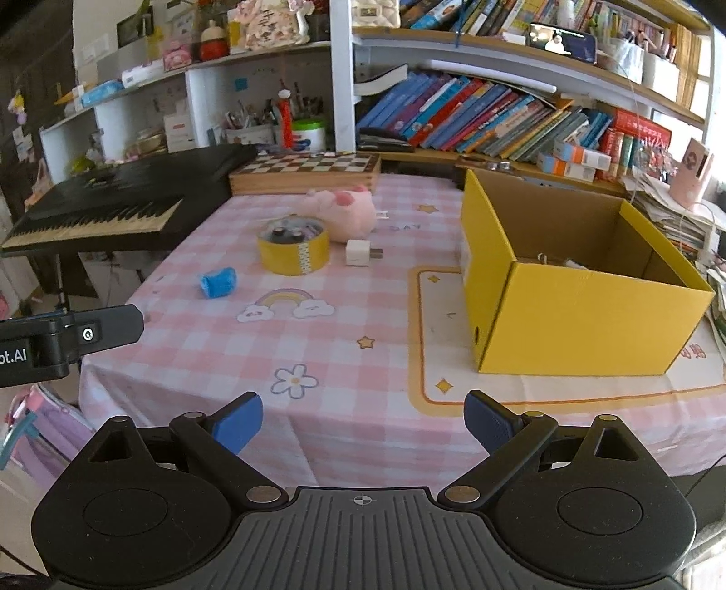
- which farther the point at (465, 46) vs the point at (118, 272): The point at (118, 272)
- depth at the point at (638, 297): 20.7 cm
- camera distance the point at (287, 31) minus the point at (99, 354): 19.7 cm
- the point at (154, 334) z distance from camera: 32.6 cm
- estimated depth of the point at (358, 287): 38.2 cm
- the point at (287, 31)–the point at (465, 46) distance: 38.2 cm
